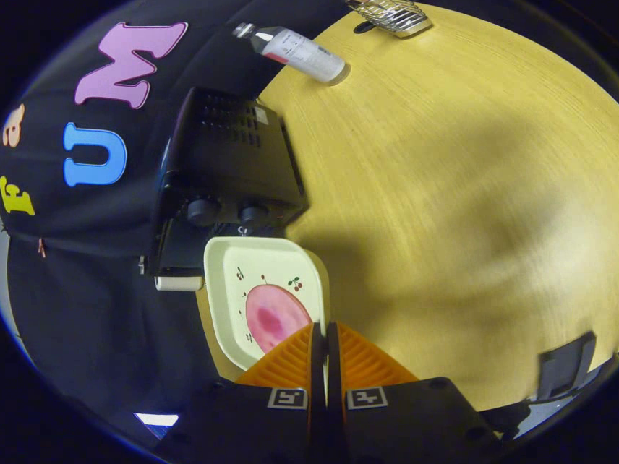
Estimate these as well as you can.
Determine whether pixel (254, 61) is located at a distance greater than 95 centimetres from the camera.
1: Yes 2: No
2
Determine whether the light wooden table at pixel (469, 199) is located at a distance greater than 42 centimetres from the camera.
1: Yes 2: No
2
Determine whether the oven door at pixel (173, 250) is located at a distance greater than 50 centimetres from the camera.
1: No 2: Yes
1
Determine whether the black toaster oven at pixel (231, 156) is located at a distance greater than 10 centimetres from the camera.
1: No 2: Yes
2
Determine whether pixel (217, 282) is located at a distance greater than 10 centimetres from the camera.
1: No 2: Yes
2
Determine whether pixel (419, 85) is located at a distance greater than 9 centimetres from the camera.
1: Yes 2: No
1
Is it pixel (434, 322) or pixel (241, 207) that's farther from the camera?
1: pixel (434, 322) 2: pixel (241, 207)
2
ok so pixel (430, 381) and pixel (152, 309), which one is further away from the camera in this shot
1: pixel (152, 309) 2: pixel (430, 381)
1
